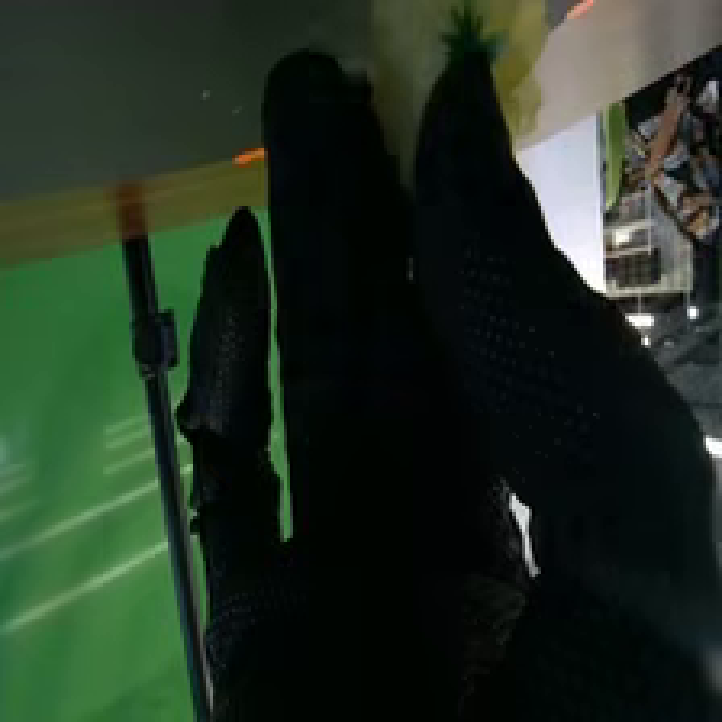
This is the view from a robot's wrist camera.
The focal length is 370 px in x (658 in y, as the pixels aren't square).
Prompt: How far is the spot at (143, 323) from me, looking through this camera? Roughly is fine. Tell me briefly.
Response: Roughly 13 inches.

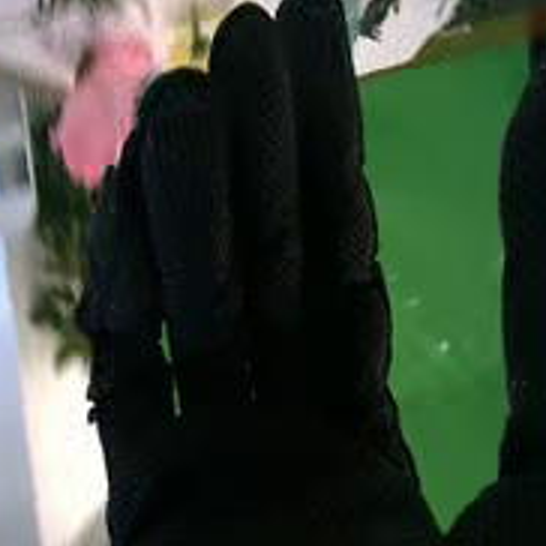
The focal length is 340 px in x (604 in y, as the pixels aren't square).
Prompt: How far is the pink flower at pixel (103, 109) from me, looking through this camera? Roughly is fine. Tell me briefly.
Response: Roughly 8 inches.

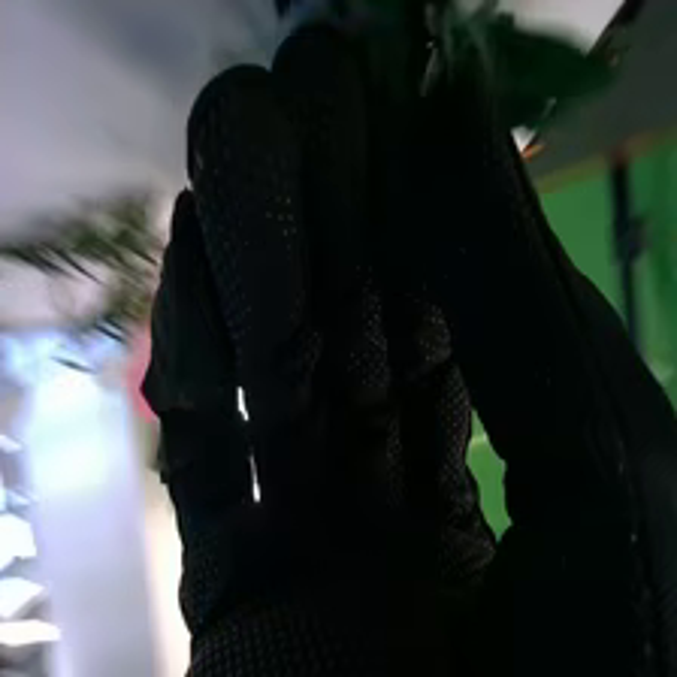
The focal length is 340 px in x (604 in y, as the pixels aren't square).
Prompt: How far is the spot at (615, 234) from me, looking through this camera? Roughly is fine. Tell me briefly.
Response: Roughly 18 inches.

